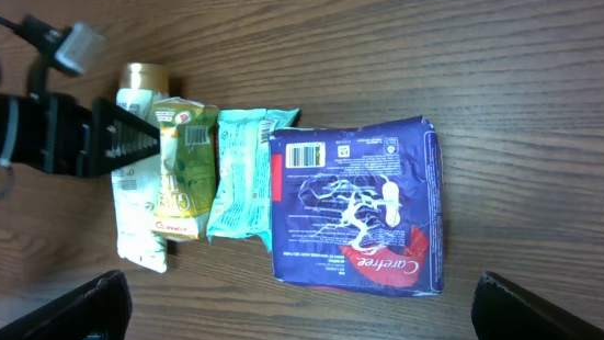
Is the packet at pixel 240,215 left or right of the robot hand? left
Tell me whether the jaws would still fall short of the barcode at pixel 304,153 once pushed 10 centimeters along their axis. yep
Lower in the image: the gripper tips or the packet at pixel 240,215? the gripper tips
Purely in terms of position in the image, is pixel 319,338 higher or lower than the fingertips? lower
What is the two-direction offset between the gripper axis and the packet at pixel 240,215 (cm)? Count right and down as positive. [-5, 11]
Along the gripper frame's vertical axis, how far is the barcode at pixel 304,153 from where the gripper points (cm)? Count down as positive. 4
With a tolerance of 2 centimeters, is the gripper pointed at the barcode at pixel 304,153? nope
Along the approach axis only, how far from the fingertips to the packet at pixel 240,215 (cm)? 20
